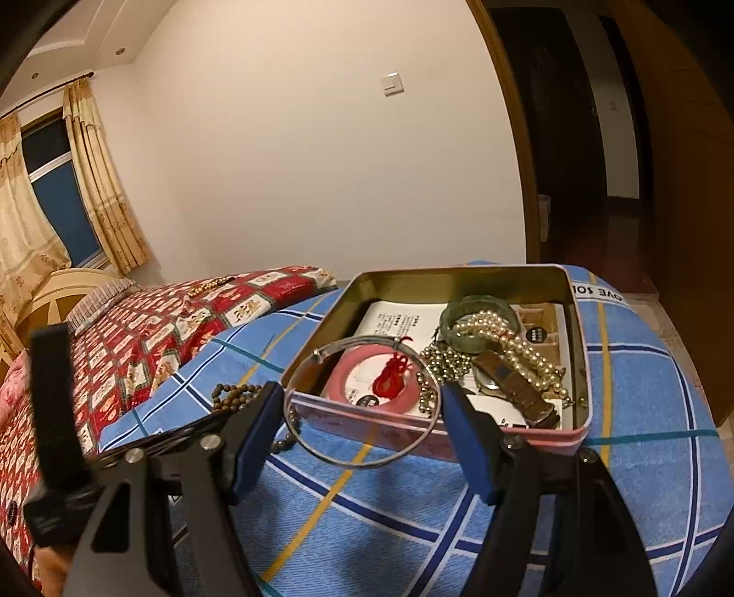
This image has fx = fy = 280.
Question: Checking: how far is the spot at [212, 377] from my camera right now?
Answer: 11.1 in

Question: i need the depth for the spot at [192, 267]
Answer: 80.2 in

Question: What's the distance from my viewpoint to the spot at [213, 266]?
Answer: 81.0 in

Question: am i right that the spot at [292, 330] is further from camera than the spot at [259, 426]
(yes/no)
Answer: yes

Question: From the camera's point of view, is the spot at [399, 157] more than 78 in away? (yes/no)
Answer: no

